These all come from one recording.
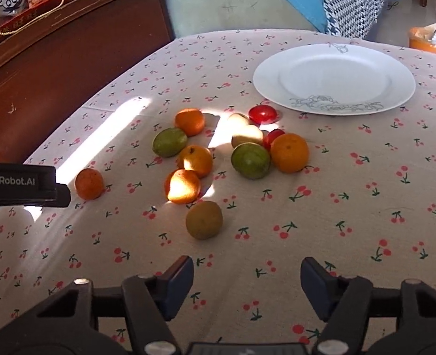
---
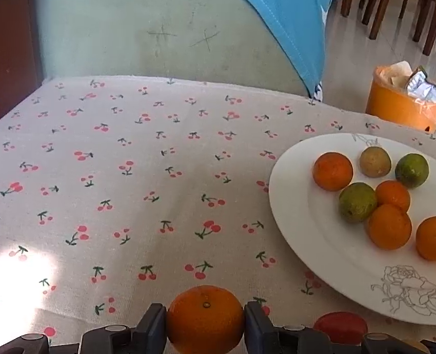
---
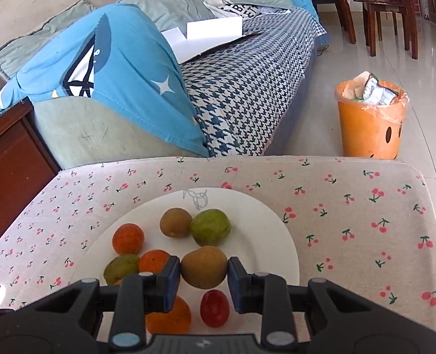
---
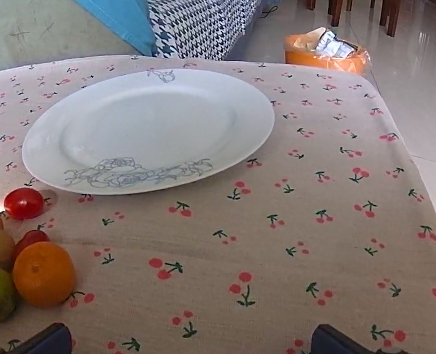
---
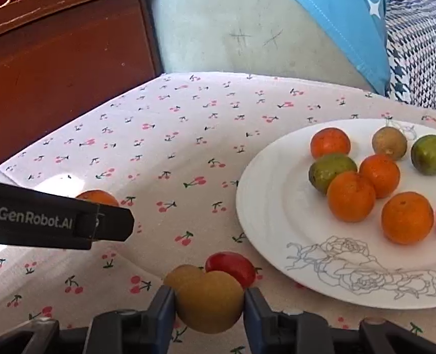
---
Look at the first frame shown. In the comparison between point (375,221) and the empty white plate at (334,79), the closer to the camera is point (375,221).
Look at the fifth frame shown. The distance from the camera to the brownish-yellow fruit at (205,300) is 12.6 cm.
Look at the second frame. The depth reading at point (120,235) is 24.3 cm.
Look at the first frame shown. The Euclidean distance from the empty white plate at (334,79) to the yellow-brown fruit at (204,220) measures 25.6 cm.
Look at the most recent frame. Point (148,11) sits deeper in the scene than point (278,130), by 15.4 cm.
